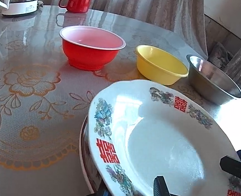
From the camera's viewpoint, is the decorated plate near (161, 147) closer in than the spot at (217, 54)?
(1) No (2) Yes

2

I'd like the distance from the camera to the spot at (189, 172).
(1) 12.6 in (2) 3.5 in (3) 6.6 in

3

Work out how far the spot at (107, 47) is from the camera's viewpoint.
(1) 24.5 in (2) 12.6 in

2

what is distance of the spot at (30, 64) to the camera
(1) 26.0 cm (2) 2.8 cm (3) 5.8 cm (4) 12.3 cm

1

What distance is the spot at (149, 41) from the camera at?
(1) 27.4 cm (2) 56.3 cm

2

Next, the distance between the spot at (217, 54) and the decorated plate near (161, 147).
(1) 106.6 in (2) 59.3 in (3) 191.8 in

1

